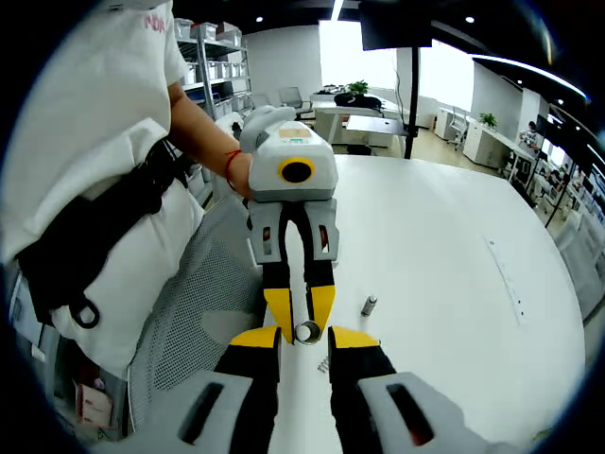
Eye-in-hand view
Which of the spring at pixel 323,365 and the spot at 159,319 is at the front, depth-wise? The spot at 159,319.
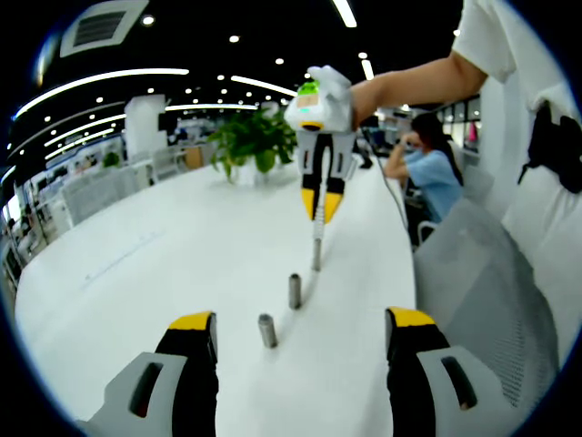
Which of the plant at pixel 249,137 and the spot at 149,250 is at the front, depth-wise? The spot at 149,250.
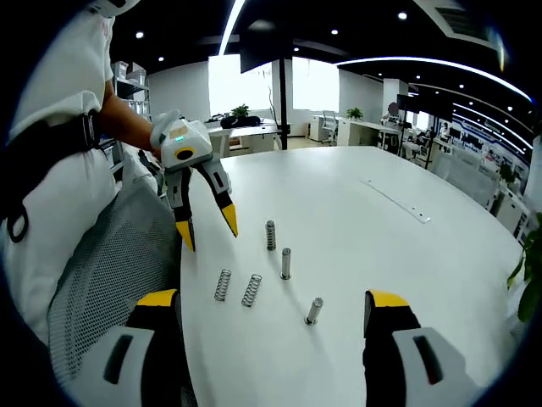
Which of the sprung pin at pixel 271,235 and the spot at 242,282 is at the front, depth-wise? The spot at 242,282.
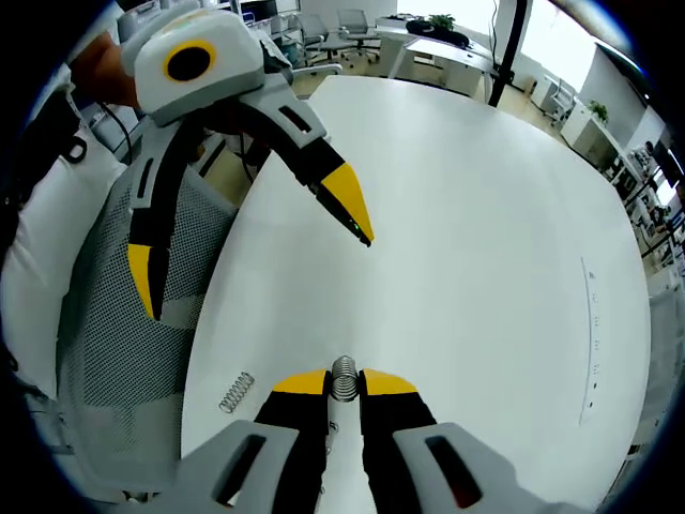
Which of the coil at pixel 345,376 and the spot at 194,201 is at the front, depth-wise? The coil at pixel 345,376.
